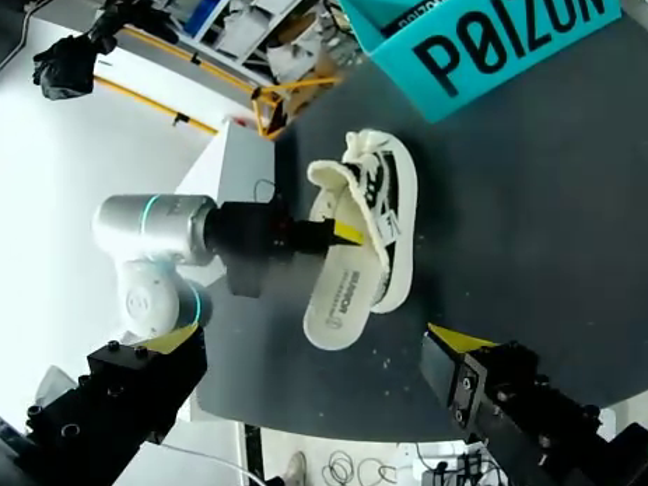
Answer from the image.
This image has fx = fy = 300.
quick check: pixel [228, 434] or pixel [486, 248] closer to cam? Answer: pixel [486, 248]
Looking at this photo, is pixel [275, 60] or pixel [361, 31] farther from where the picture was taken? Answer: pixel [275, 60]
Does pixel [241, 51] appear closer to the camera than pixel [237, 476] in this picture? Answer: no
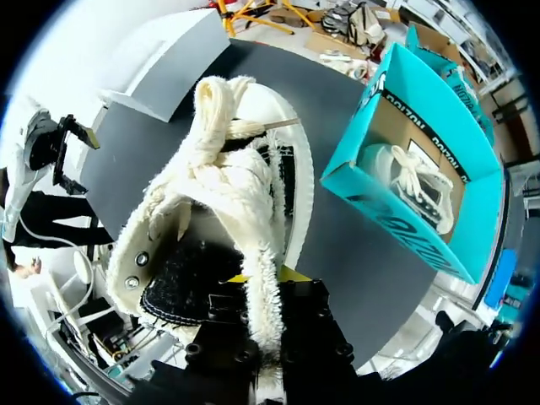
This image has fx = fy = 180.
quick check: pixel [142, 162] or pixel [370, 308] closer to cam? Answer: pixel [370, 308]
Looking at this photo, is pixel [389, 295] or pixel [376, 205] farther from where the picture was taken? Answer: pixel [389, 295]
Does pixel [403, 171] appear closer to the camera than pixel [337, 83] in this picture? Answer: yes
